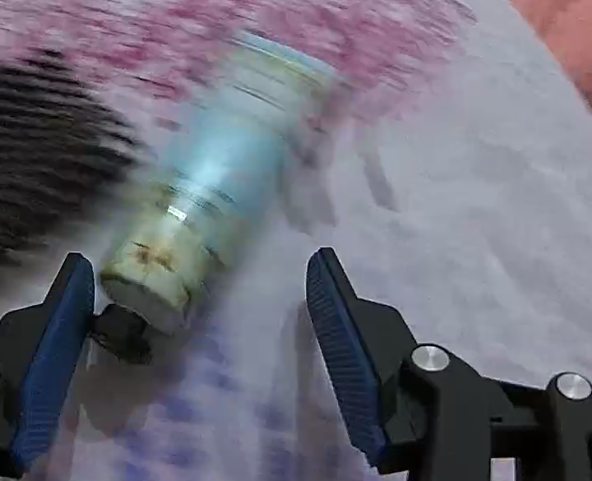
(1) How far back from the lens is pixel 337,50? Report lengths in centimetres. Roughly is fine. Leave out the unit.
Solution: 17
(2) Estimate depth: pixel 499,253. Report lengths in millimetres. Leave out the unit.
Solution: 148
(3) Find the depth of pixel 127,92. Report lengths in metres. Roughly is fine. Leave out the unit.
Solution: 0.15
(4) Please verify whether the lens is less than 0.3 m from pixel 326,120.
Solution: yes
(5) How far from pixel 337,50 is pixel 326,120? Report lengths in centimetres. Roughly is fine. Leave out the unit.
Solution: 3
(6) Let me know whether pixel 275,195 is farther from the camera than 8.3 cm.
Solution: yes
